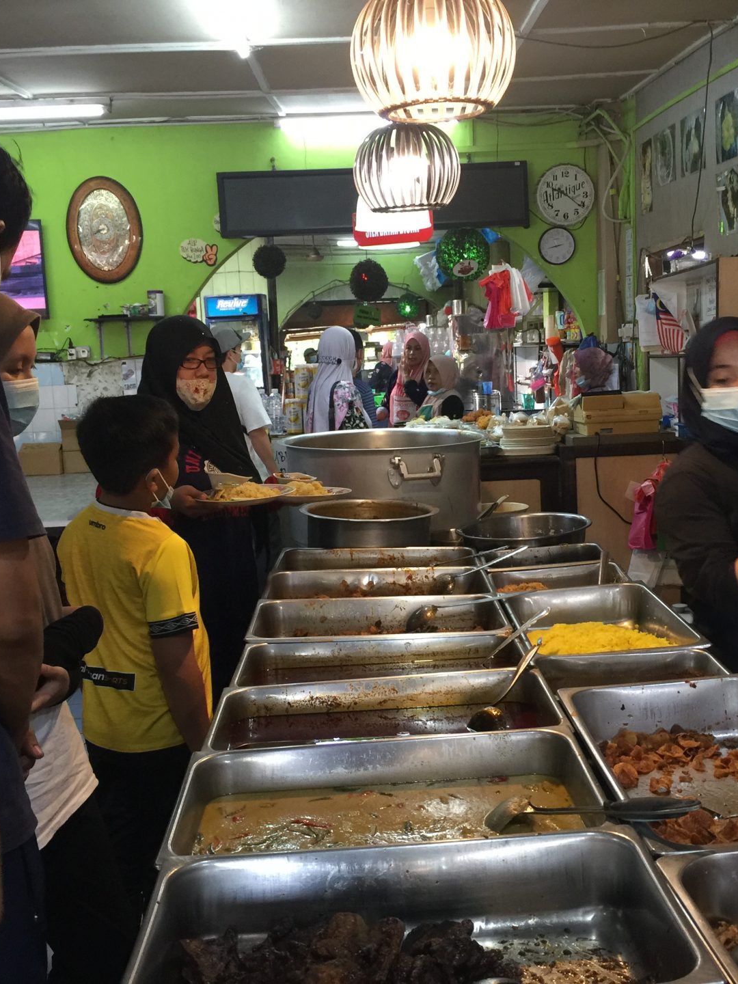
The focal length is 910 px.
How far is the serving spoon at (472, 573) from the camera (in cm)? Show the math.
Opposite edges: (415, 575), (527, 548)
Real size across the view ≈ 37.0 cm
Size in pixels = √((527 - 415)² + (575 - 548)²) = 115 px
Depth = focal length × real size / size in pixels = 910 × 37.0 / 115 = 292.8 cm
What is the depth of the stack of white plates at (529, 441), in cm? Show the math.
Opposite edges: (499, 440), (559, 439)
Real size across the view ≈ 33.6 cm
Size in pixels = √((559 - 499)² + (440 - 439)²) = 60 px
Depth = focal length × real size / size in pixels = 910 × 33.6 / 60 = 509.6 cm
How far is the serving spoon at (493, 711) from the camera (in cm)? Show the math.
Opposite edges: (542, 642), (468, 729)
Real size across the view ≈ 24.2 cm
Size in pixels = √((542 - 468)² + (729 - 642)²) = 114 px
Depth = focal length × real size / size in pixels = 910 × 24.2 / 114 = 193.2 cm
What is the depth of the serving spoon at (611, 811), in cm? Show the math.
Opposite edges: (485, 816), (699, 801)
Real size across the view ≈ 33.4 cm
Size in pixels = √((699 - 485)² + (816 - 801)²) = 215 px
Depth = focal length × real size / size in pixels = 910 × 33.4 / 215 = 141.4 cm
